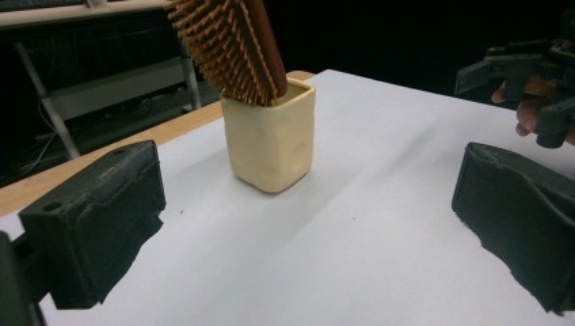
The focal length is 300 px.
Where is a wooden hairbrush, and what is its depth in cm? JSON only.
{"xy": [223, 26], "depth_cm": 21.6}
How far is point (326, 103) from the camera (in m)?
0.545
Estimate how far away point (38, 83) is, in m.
1.264
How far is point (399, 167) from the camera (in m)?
0.382
